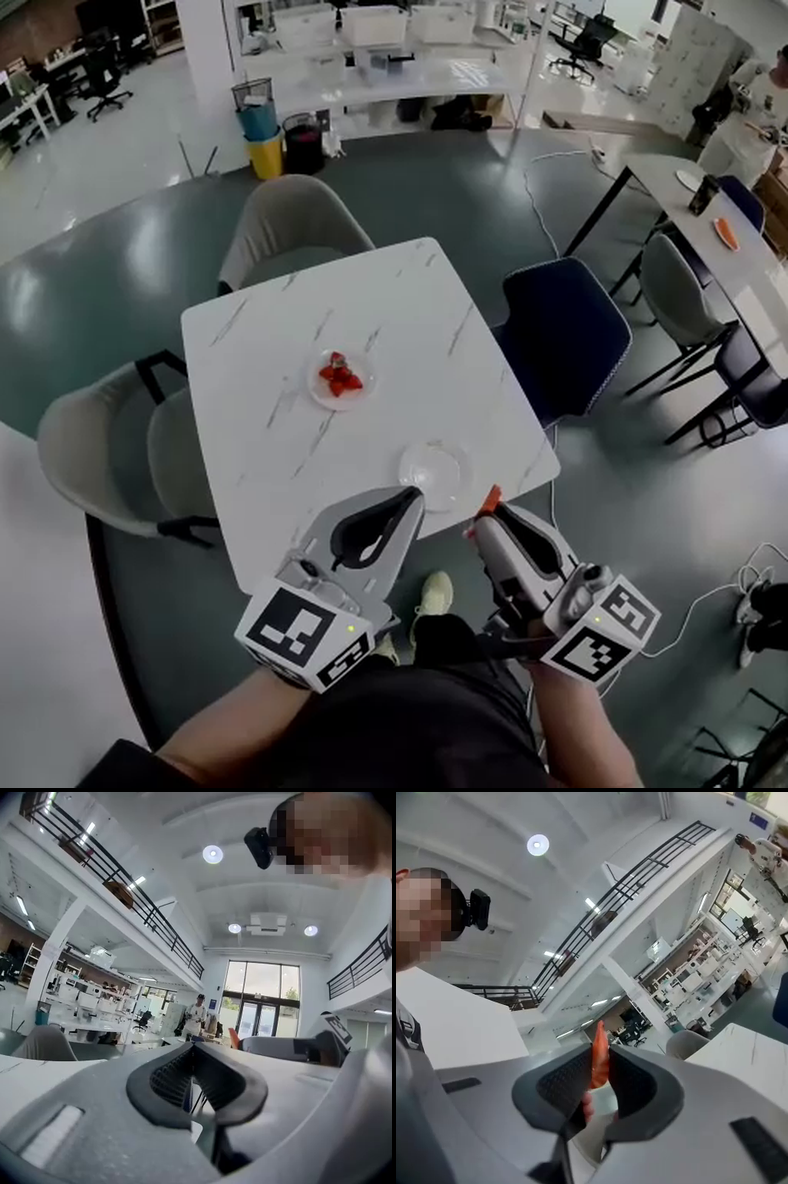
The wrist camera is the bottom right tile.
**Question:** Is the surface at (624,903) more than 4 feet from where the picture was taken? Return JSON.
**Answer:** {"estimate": true}

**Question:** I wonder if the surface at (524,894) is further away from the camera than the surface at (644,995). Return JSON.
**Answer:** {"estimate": true}

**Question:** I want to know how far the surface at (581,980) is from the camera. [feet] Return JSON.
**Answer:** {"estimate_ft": 9.8}

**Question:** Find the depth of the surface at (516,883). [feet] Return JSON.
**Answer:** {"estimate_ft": 9.7}

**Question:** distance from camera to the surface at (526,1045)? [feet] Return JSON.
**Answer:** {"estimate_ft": 13.9}

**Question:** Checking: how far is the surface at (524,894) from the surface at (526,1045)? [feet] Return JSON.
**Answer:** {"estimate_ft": 16.9}

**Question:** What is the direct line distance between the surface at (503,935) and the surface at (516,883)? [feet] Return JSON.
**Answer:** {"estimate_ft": 6.2}

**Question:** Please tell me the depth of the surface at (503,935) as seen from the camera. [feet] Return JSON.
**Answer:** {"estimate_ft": 13.3}

